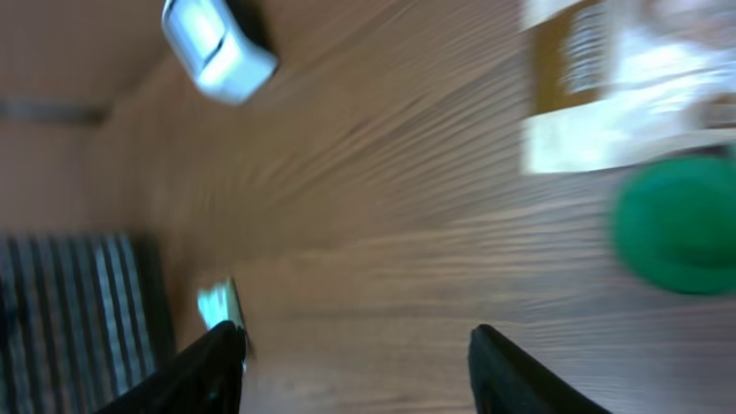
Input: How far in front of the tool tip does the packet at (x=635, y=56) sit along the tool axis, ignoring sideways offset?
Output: 16.5 cm
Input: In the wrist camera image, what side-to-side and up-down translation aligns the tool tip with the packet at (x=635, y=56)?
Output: right 15.9 cm; up 6.0 cm
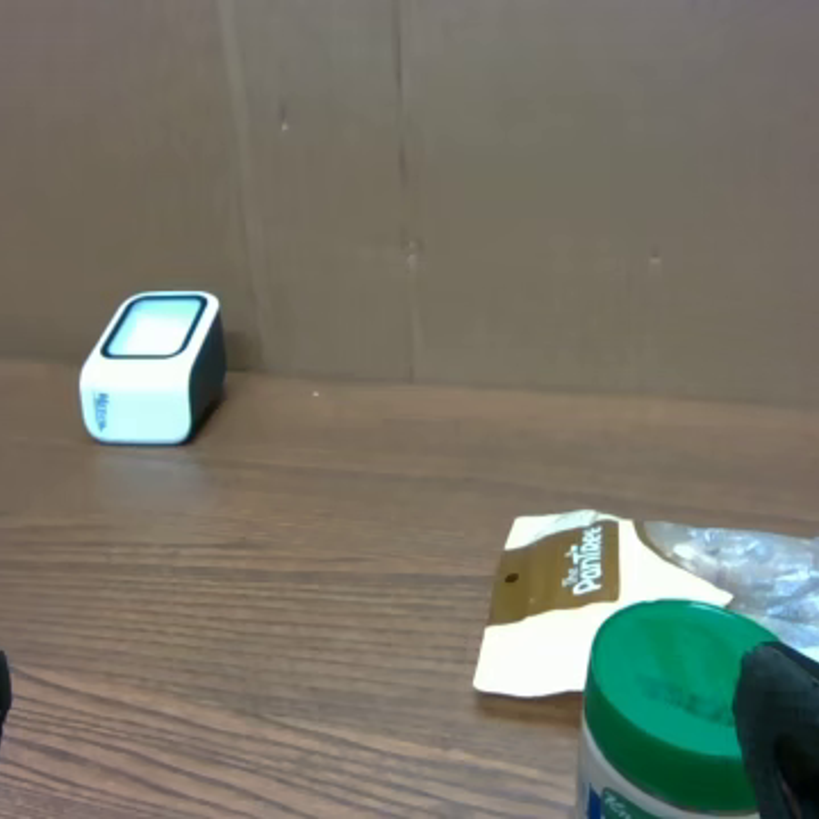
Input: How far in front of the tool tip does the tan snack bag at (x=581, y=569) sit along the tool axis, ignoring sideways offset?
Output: 21.6 cm
